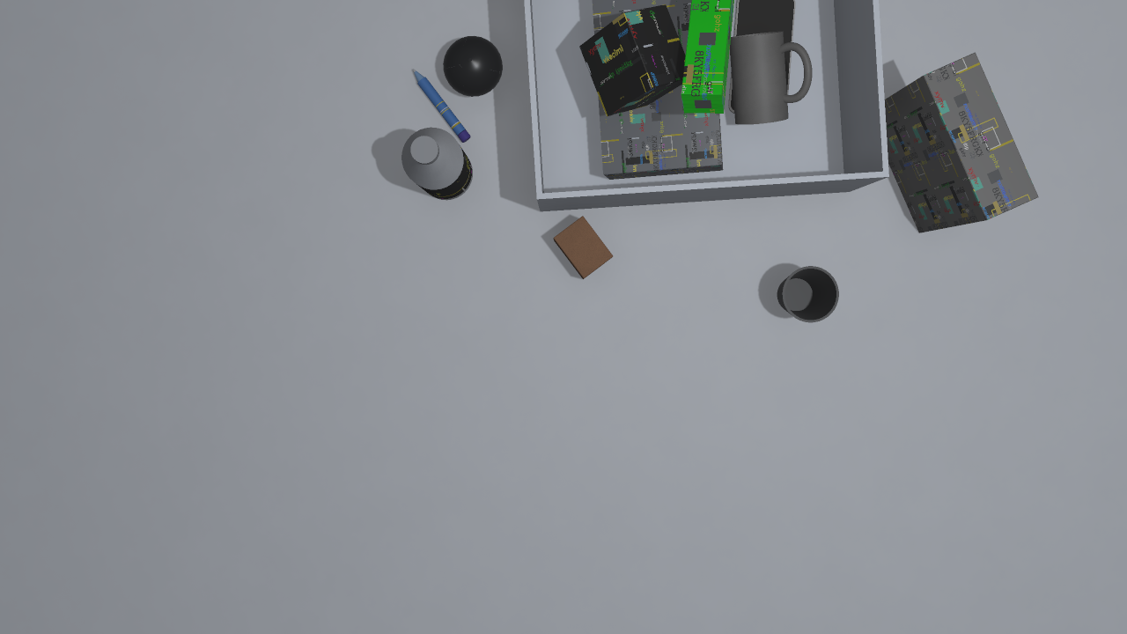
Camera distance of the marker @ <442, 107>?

around 1.38 m

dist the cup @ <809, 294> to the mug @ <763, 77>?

around 0.28 m

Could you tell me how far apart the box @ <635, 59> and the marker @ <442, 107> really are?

around 0.29 m

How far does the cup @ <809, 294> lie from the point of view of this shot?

around 1.39 m

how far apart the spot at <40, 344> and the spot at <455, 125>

around 0.61 m

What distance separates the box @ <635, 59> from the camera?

around 1.21 m

